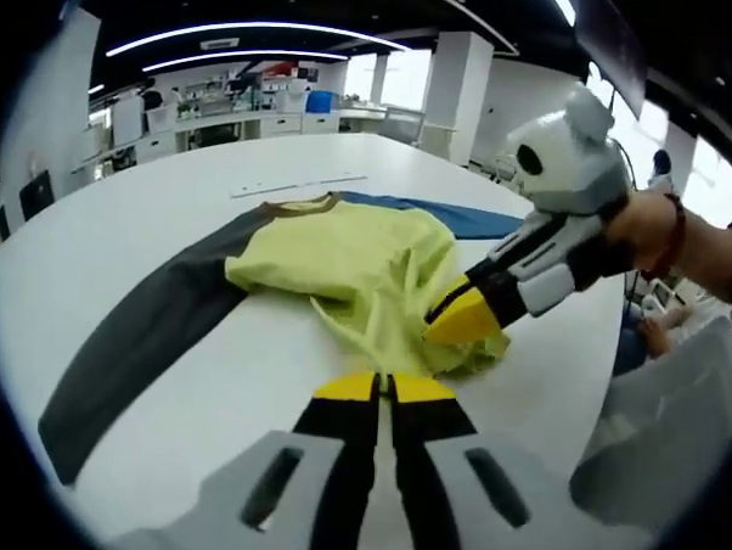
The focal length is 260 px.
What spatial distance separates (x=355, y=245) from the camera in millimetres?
308

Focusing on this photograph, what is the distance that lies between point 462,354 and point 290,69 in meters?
7.337

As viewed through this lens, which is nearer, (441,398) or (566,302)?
(441,398)

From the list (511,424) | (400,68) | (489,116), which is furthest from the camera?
(400,68)

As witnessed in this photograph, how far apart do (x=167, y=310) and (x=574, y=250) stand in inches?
12.87

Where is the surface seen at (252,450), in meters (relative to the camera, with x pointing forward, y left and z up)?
(0.054, 0.032, -0.049)

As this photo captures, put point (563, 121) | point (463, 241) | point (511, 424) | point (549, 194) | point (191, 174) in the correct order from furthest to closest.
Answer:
1. point (191, 174)
2. point (463, 241)
3. point (511, 424)
4. point (549, 194)
5. point (563, 121)

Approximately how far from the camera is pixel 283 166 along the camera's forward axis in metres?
0.570

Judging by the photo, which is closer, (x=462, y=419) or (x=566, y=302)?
(x=462, y=419)

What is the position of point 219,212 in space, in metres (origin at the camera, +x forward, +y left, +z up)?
(0.362, 0.241, 0.100)

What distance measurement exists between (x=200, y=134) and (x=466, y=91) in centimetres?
400.9

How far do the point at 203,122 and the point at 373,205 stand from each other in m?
2.430

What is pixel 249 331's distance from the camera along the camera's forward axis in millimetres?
203

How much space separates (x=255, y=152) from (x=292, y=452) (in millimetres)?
816

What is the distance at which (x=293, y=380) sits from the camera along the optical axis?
17.5 centimetres

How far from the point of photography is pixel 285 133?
203.9 centimetres

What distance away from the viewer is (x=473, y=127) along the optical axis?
376.5cm

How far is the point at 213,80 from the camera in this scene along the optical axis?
373.8 centimetres

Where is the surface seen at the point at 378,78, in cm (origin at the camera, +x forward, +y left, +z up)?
(511.6, -25.3, 497.2)

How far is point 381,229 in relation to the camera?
35.1 cm

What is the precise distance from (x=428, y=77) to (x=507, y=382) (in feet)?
19.300

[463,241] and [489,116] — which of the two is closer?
[463,241]

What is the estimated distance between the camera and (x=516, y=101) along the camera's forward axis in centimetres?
338.9
